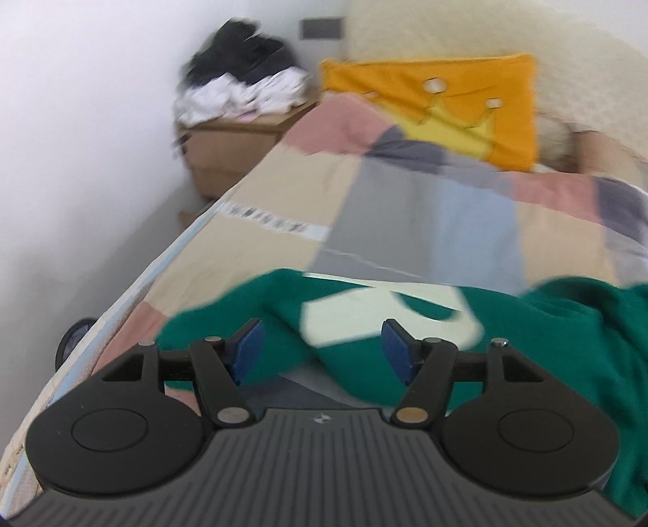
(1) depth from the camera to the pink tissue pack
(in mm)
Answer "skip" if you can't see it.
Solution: skip
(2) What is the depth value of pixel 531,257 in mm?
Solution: Roughly 430 mm from the viewpoint.
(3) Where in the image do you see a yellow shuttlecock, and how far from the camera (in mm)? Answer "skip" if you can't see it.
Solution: skip
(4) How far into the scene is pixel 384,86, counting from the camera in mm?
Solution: That's 760 mm.
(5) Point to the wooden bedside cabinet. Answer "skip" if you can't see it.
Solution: 231,150
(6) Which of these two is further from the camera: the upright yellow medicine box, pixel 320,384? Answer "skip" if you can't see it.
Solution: skip
